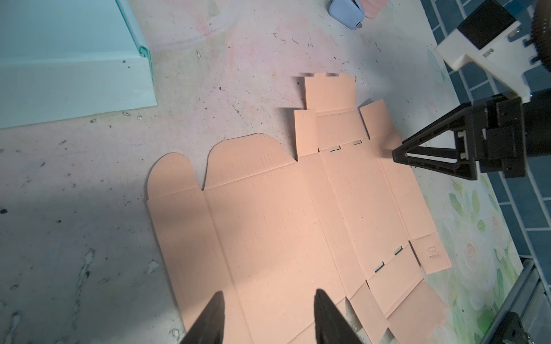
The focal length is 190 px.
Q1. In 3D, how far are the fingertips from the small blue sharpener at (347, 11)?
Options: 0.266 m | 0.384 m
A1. 0.384 m

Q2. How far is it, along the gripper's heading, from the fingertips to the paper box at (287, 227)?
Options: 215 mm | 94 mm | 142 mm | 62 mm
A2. 94 mm

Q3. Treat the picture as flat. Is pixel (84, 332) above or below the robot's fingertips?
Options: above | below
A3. below

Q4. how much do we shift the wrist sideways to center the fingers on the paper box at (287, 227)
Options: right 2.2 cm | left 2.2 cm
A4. right 2.2 cm

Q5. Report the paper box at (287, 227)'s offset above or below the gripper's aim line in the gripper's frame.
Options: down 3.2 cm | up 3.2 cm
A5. down 3.2 cm

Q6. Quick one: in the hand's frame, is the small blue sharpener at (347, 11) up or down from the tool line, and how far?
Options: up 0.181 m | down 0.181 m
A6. up 0.181 m

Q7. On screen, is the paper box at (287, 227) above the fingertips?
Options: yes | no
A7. yes

